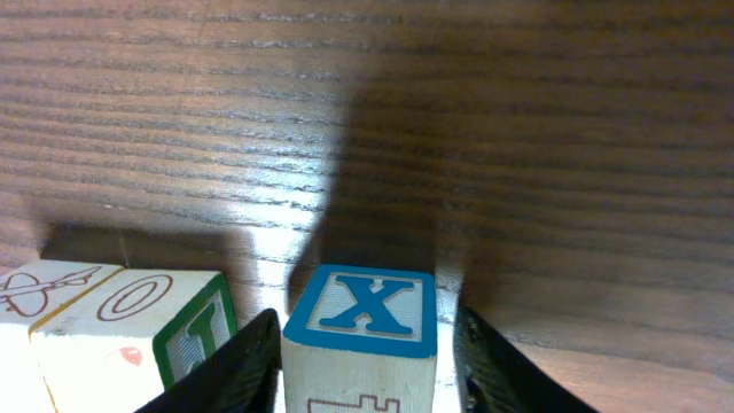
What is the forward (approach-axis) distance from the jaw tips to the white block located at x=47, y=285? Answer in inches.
0.3 inches
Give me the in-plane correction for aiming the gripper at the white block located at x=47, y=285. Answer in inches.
left by 3.3 inches / up by 0.4 inches
